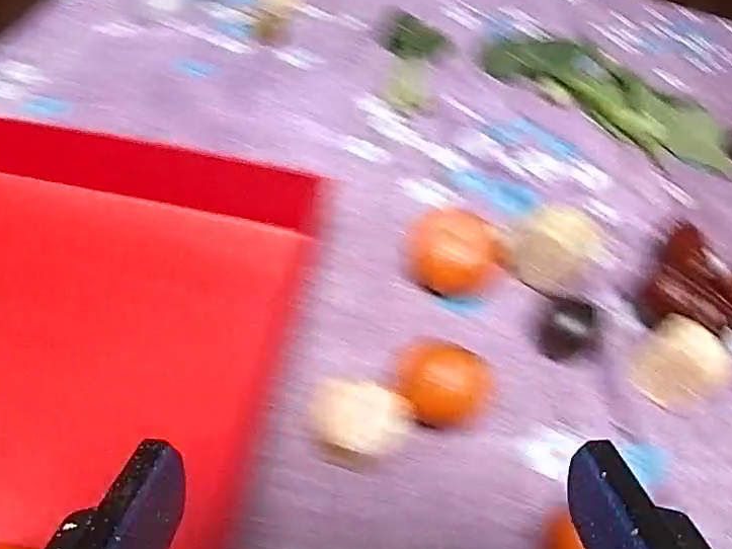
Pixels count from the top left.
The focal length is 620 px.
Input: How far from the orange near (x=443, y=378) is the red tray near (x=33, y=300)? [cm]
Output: 16.3 centimetres
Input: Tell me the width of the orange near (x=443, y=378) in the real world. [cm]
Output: 3.1 centimetres
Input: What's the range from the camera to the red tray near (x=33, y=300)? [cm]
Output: 22.3 centimetres
